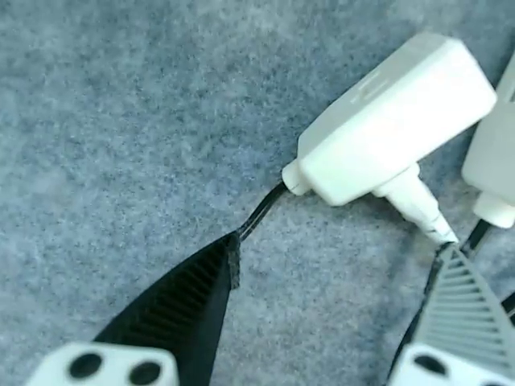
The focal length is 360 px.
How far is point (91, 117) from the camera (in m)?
0.123
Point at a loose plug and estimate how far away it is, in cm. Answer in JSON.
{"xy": [394, 112], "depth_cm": 8.9}
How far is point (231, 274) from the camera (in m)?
0.120
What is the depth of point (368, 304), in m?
0.139
